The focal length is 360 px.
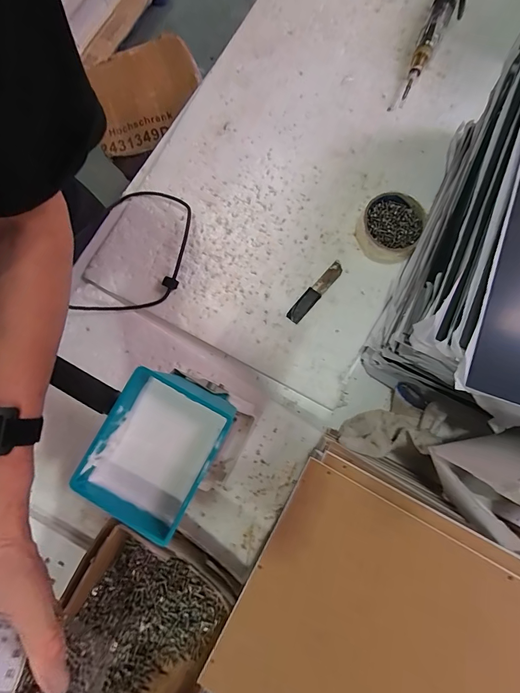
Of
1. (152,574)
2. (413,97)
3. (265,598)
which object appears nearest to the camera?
(265,598)

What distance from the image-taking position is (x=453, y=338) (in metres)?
0.270

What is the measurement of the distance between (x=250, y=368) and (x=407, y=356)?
0.697 ft

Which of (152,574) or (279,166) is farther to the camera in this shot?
(279,166)

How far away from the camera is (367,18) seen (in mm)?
545

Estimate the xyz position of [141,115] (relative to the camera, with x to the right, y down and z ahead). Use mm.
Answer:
(-303, -601, 891)

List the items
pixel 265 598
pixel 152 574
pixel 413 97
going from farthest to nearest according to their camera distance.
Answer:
pixel 413 97 → pixel 152 574 → pixel 265 598

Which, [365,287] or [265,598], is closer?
[265,598]

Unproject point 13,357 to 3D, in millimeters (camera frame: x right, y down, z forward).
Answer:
(-195, 6, 300)

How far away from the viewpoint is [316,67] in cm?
52.9

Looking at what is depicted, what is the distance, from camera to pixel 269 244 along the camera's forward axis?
49.8 centimetres

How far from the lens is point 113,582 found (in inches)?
17.66

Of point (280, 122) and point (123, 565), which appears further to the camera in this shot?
point (280, 122)

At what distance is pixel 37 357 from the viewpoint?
312mm

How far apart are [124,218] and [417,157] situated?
43.5cm

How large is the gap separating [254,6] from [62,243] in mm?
571

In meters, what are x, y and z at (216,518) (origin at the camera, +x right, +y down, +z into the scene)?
(-0.051, 0.206, 0.462)

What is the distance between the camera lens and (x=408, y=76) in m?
0.499

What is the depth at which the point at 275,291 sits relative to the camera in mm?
488

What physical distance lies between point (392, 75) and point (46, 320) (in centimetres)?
59.1

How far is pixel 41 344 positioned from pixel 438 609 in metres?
0.397

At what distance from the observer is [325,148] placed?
50.6 centimetres

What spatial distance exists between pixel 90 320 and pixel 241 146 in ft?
1.095
